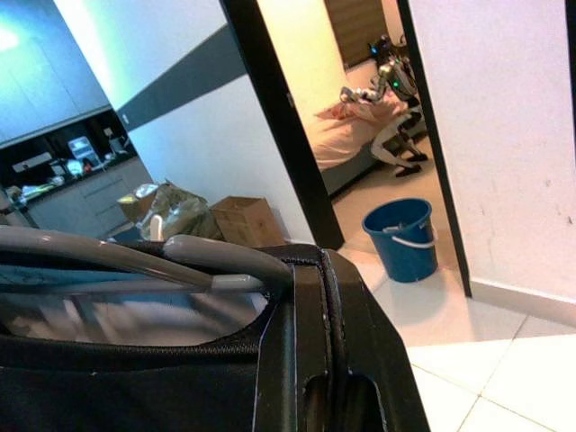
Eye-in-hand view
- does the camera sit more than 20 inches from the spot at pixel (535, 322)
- yes
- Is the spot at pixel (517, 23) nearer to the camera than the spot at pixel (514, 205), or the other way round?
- the spot at pixel (517, 23)
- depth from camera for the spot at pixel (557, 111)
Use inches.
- roughly 30.2 inches
